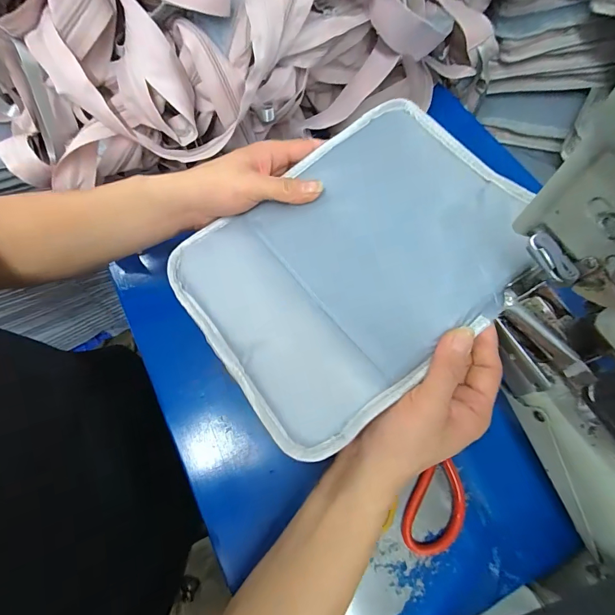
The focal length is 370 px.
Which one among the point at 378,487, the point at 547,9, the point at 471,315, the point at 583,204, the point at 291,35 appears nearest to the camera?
the point at 583,204

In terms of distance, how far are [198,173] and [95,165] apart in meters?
0.143

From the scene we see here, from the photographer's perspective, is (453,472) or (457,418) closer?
(457,418)

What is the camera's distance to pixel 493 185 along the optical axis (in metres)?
0.338

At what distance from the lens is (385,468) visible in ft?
0.837

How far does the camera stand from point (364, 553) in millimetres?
258

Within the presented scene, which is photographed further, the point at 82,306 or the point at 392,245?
the point at 82,306

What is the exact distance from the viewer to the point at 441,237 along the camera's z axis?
1.026ft

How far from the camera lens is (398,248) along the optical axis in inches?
12.52

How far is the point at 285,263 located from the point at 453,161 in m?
0.189

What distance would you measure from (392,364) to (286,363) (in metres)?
0.083

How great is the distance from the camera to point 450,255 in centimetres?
30.4

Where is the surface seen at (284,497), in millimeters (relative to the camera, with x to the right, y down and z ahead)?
(-25, 199, 394)

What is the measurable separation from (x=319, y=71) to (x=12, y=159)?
0.364 meters

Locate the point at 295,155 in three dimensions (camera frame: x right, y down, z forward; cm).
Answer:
(-1.1, -14.5, 35.6)

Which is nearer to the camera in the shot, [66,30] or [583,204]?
[583,204]

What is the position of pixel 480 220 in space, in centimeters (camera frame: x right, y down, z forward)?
(14.6, -7.4, 31.7)

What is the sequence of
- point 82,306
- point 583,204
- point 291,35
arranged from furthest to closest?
1. point 82,306
2. point 291,35
3. point 583,204

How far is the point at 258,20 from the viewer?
33.9cm

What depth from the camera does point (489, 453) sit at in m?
0.463

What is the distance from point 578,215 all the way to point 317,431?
0.205 meters

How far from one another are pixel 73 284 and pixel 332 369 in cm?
64.6

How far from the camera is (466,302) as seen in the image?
0.285 meters
